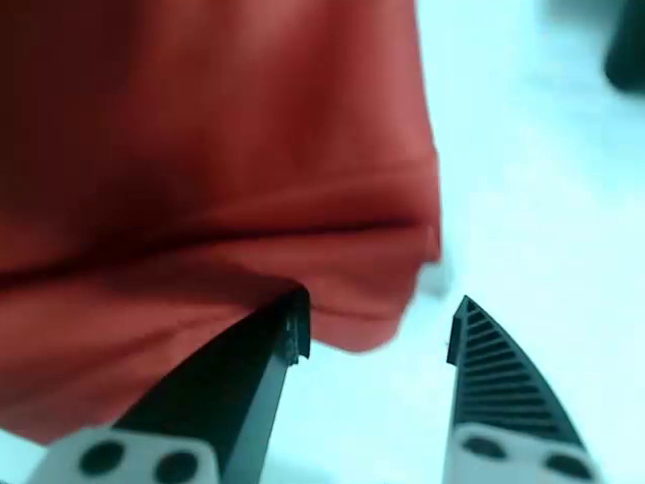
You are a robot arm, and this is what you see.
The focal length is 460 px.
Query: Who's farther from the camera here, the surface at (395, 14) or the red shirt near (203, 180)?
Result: the red shirt near (203, 180)
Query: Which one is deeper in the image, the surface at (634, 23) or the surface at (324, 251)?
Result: the surface at (324, 251)
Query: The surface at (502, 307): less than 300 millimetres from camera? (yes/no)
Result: yes
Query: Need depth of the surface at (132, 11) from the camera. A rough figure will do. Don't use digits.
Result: seventy-seven millimetres
